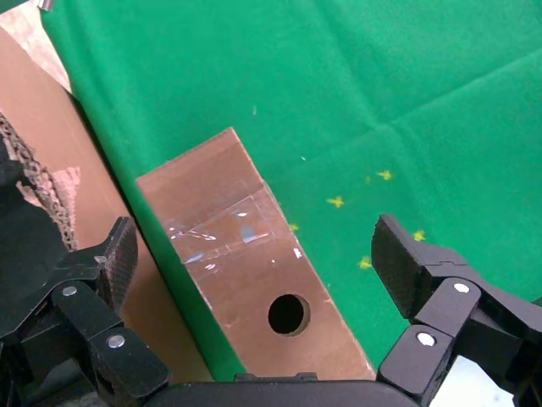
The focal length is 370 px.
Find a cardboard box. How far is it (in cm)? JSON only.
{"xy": [207, 194], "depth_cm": 16.6}
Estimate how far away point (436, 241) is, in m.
0.44
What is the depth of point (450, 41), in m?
0.43
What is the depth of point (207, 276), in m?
0.17
